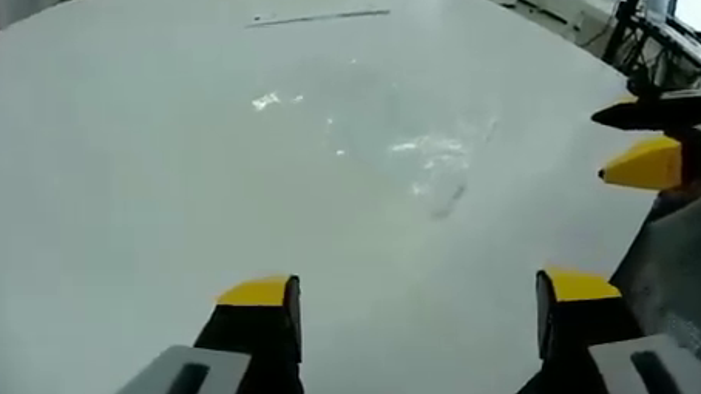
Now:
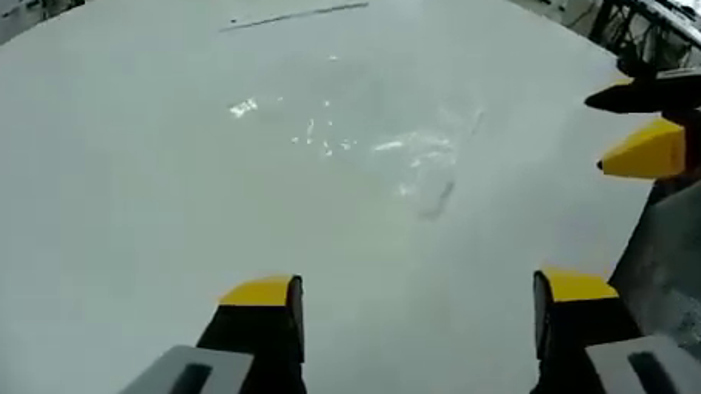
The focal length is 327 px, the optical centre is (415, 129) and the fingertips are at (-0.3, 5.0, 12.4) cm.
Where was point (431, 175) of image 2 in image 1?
[444, 177]
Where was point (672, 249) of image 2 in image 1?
[668, 262]
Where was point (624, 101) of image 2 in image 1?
[628, 118]
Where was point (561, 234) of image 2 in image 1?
[564, 239]
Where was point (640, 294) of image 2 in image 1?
[635, 303]
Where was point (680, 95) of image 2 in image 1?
[680, 113]
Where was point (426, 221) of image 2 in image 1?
[437, 221]
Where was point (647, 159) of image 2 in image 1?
[645, 171]
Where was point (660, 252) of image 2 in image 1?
[657, 268]
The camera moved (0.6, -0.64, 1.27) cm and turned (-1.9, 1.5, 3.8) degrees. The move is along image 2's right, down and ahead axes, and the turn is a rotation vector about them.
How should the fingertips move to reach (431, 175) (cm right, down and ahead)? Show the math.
Match in image 1: (444, 177)
Lens distortion: too large to triangulate
Depth by eye: about 28.3 cm
Right of the camera = (x - centre x) * depth / focal length = (431 - 415) * 28.3 / 327 = 1.4 cm
Down from the camera = (y - centre y) * depth / focal length = (175 - 129) * 28.3 / 327 = 4.0 cm
From the fingertips = (right, down, depth) - fingertips = (1.4, 4.0, 28.3) - (-0.3, 5.0, 12.4) = (1.7, -1.0, 15.9) cm
Is that point where the fingertips would close? no
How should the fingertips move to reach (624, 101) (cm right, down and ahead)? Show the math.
Match in image 1: (628, 118)
Lens distortion: too large to triangulate
Depth by eye: about 23.4 cm
Right of the camera: about 17.7 cm
Down from the camera: about -2.3 cm
From the fingertips = (right, down, depth) - fingertips = (17.7, -2.3, 23.4) - (-0.3, 5.0, 12.4) = (18.0, -7.3, 11.0) cm
Is that point where the fingertips would close? no
